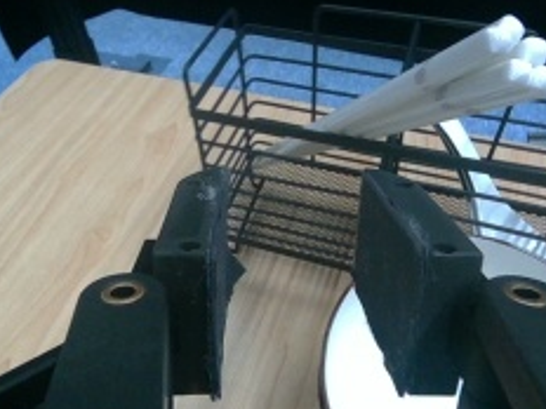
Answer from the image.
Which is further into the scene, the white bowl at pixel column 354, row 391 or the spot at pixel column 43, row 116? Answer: The spot at pixel column 43, row 116.
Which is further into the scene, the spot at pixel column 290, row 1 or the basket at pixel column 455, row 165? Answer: The spot at pixel column 290, row 1.
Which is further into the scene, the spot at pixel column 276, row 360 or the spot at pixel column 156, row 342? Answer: The spot at pixel column 276, row 360.
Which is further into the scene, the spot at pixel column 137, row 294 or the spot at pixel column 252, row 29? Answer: The spot at pixel column 252, row 29.
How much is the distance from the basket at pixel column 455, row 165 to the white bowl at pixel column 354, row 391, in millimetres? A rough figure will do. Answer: Straight line: 104 mm.
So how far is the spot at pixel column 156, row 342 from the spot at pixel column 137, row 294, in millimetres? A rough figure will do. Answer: Best guess: 11 mm.
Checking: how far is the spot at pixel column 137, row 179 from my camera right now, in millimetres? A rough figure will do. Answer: It's 401 mm away.
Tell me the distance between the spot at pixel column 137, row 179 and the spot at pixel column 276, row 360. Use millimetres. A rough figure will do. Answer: That's roughly 185 mm.
